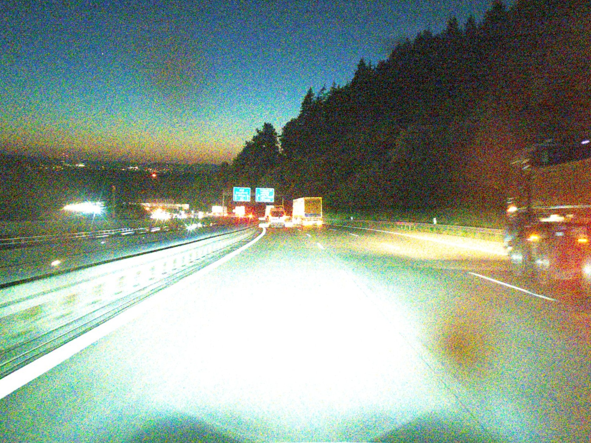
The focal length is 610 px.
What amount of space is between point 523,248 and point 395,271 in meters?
3.60

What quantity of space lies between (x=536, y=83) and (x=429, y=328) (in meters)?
67.9

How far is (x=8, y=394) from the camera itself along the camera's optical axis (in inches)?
205

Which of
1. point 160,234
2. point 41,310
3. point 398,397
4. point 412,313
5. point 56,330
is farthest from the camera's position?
point 160,234

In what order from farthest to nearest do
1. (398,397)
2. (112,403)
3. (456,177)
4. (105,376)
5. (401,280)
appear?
1. (456,177)
2. (401,280)
3. (105,376)
4. (398,397)
5. (112,403)

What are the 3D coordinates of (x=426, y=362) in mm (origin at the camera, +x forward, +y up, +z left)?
(6576, -1458, -1413)

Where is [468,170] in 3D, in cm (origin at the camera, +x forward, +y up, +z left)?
(6813, 544, -1947)

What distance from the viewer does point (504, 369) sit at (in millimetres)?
6302

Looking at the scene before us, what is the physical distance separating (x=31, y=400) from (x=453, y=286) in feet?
34.3

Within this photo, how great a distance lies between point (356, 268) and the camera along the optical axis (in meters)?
18.5

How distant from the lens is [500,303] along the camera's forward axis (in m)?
11.3

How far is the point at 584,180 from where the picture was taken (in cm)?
1253

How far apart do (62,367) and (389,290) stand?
838cm

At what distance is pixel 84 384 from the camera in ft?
18.4

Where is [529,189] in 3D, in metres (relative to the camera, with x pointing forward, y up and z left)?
(16.02, 0.82, -6.18)

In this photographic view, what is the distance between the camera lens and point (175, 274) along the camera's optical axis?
1626cm

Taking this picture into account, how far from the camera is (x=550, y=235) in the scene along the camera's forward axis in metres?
14.5

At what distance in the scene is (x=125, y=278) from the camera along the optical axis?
530 inches

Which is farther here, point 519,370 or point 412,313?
point 412,313

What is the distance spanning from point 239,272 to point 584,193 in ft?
29.8

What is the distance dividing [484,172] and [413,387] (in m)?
54.6

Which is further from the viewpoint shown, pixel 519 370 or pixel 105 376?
pixel 519 370
